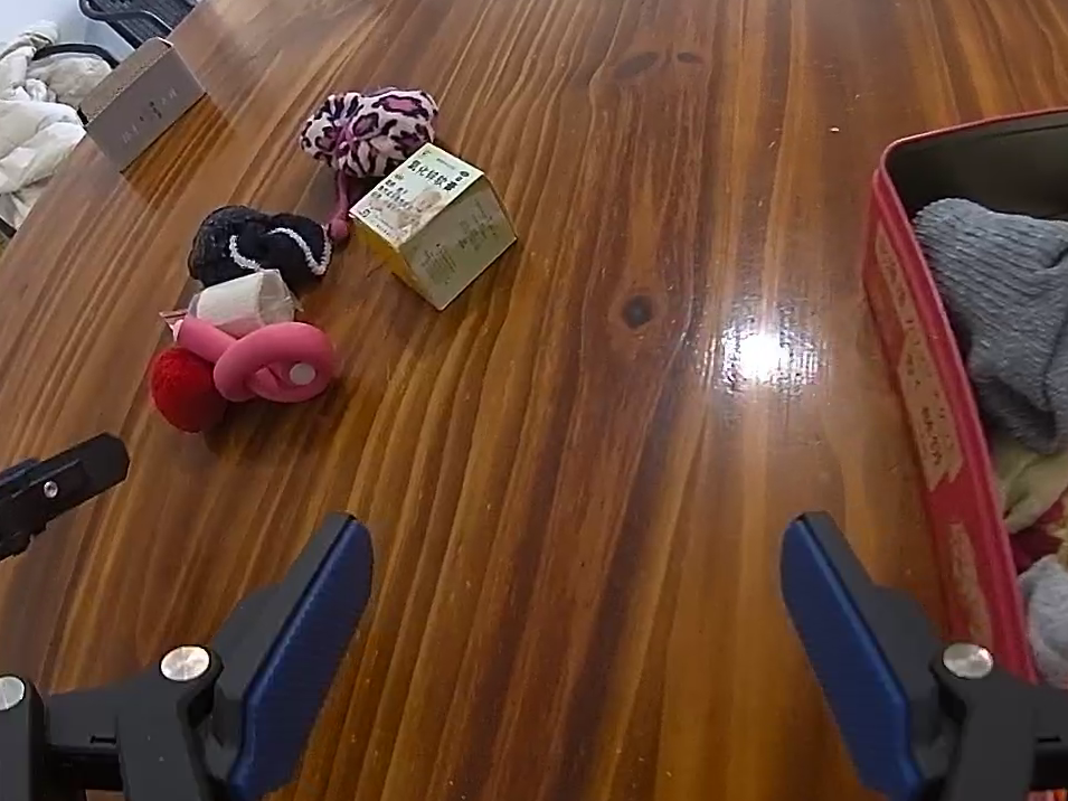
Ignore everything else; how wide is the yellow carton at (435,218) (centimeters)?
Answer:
The physical width of the yellow carton at (435,218) comes out to 5.4 cm.
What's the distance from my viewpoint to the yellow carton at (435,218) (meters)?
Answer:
The yellow carton at (435,218) appears at a camera distance of 0.275 m.
